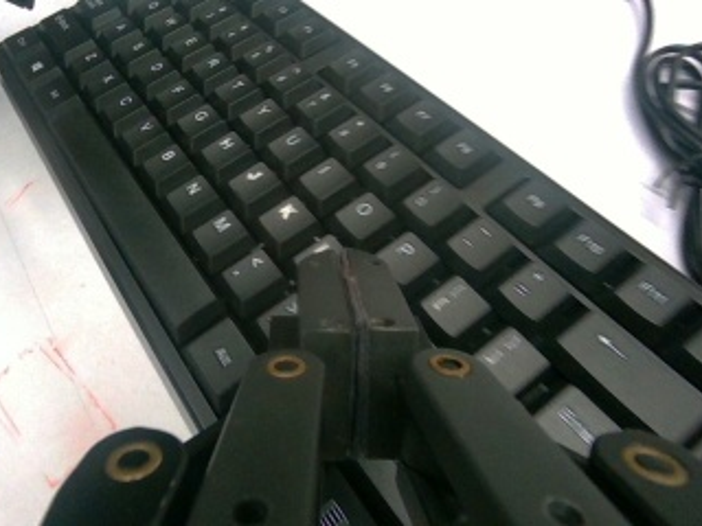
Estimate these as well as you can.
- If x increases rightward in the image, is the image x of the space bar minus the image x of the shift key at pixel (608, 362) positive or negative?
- Negative
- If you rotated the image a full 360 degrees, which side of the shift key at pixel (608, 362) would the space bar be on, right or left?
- Left
